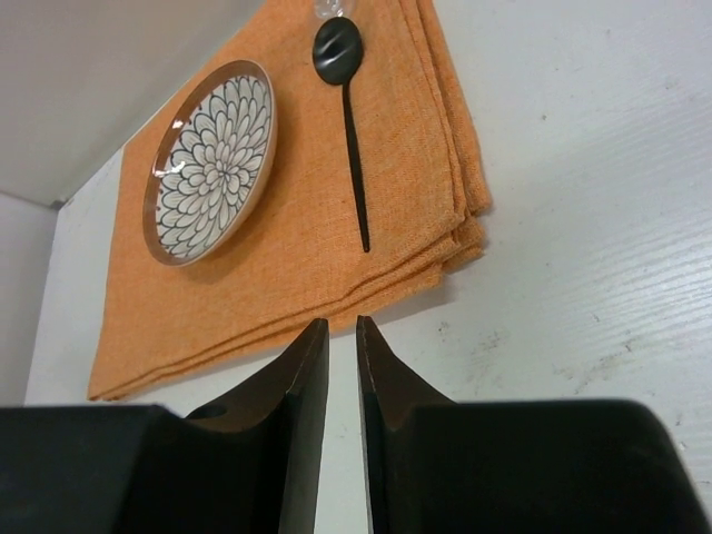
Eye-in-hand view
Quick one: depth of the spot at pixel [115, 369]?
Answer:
Approximately 44.8 centimeters.
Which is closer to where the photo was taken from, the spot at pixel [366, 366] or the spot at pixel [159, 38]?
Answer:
The spot at pixel [366, 366] sits closer.
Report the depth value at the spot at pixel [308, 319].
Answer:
Depth: 30.1 centimeters.
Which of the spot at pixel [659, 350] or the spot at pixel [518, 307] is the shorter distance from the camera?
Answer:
Should be the spot at pixel [659, 350].
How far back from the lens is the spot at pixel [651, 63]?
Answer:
Estimated at 22.2 centimeters.
